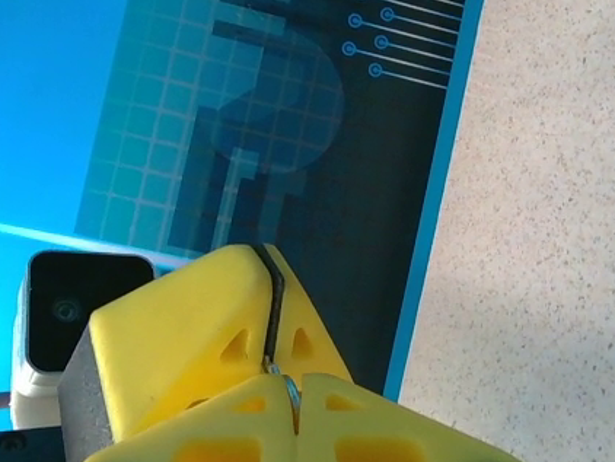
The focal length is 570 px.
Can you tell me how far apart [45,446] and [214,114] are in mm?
576

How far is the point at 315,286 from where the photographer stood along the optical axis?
0.716 m

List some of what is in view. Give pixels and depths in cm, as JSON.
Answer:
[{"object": "padlock", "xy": [287, 385], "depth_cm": 8.7}]

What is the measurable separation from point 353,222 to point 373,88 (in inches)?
6.74

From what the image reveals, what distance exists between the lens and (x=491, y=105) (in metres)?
0.572

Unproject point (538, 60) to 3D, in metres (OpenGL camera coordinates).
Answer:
(0.204, 0.151, -0.499)

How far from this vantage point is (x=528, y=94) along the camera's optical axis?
1.657 feet

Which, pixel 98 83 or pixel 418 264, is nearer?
pixel 98 83

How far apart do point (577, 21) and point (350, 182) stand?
0.330 meters

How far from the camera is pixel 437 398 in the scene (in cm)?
56.1

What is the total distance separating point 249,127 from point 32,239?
0.289 metres

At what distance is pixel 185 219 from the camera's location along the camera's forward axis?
0.687m

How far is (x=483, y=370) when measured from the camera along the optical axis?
49.0 cm

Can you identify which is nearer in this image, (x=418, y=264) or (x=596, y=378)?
(x=596, y=378)

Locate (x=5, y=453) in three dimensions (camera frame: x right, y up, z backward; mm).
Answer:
(-75, -55, -141)

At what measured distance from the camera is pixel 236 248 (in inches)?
4.35

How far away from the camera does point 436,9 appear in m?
0.721

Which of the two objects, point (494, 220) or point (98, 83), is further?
point (98, 83)
